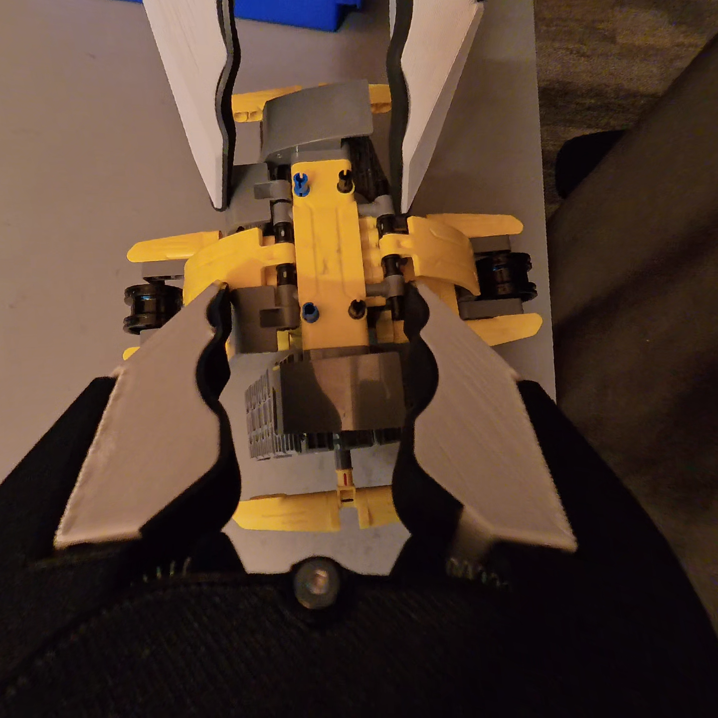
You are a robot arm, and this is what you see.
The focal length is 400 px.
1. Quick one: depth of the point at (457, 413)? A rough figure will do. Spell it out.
nine centimetres
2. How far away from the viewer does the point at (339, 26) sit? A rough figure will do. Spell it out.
thirty centimetres
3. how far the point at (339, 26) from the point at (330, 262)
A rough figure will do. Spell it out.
twenty-eight centimetres
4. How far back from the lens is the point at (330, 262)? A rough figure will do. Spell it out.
fourteen centimetres
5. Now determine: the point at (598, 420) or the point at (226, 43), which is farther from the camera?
the point at (598, 420)
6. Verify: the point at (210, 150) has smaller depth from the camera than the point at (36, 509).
no
